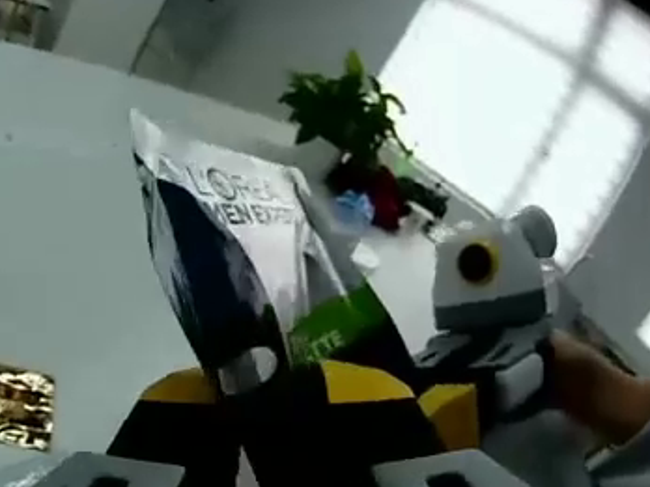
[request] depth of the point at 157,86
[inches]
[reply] Approximately 44 inches.
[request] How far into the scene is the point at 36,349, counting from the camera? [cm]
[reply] Approximately 23 centimeters.
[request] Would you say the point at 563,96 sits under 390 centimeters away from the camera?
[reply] Yes.
